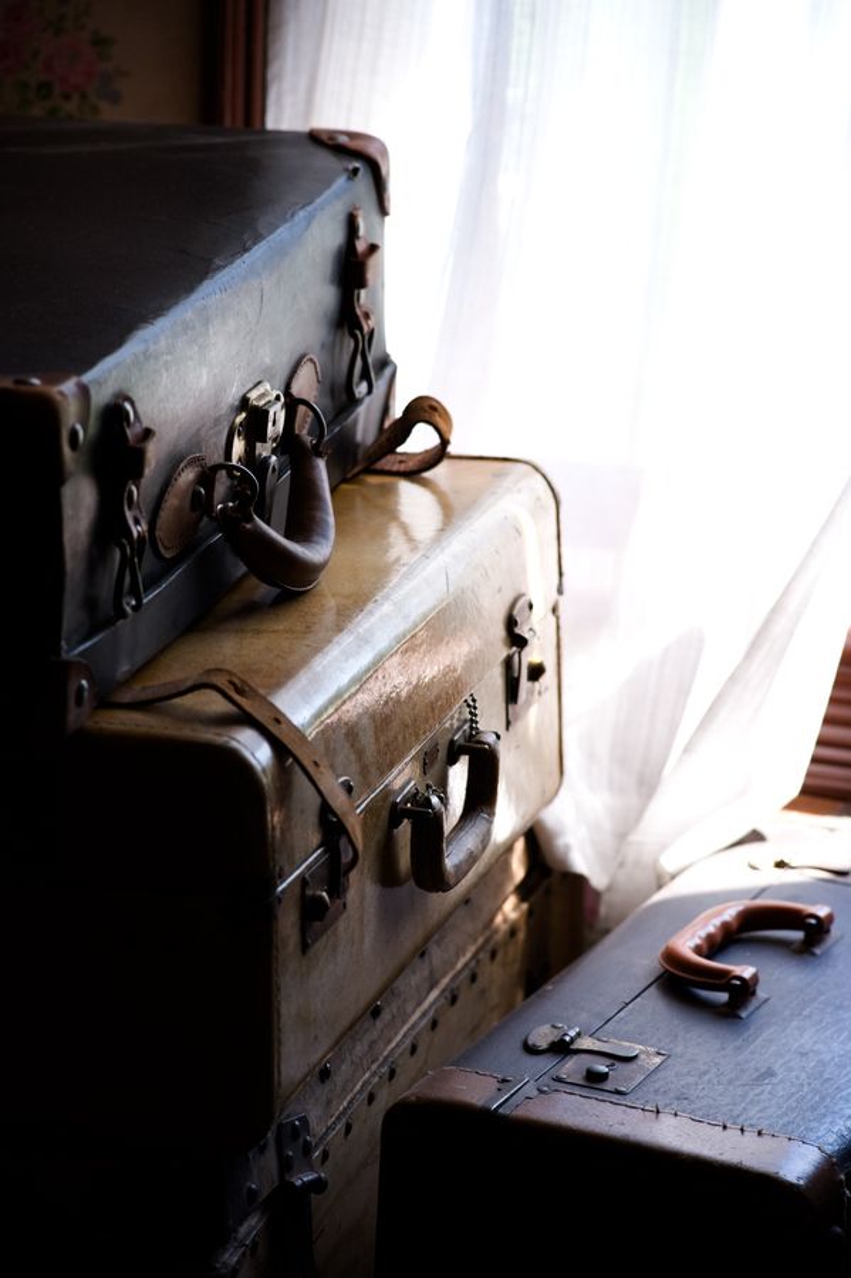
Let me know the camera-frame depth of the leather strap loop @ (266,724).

approx. 4.0 feet

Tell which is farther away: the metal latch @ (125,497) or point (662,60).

point (662,60)

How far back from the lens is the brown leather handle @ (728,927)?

approx. 4.9 feet

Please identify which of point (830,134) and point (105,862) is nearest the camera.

point (105,862)

